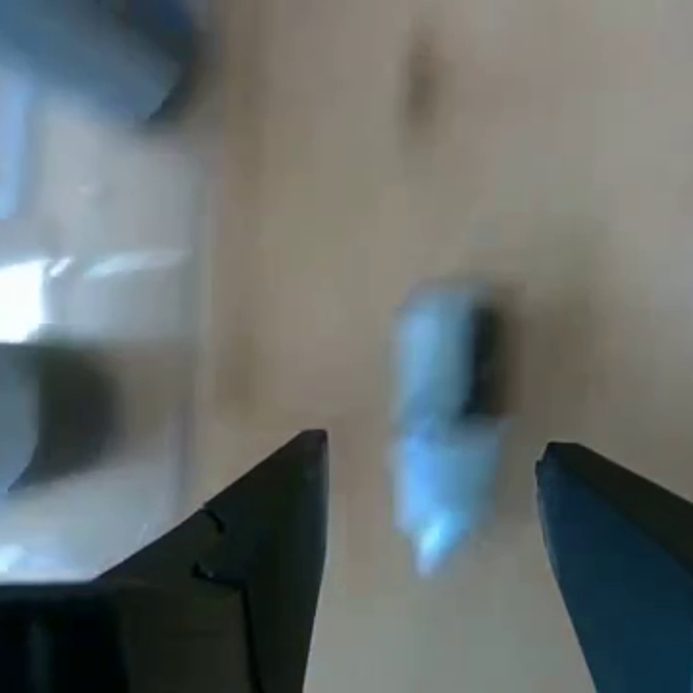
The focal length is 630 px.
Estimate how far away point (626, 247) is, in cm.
11.2
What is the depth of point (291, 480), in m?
0.084
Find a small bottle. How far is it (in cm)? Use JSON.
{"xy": [439, 416], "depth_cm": 11.7}
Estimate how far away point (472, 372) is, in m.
0.119
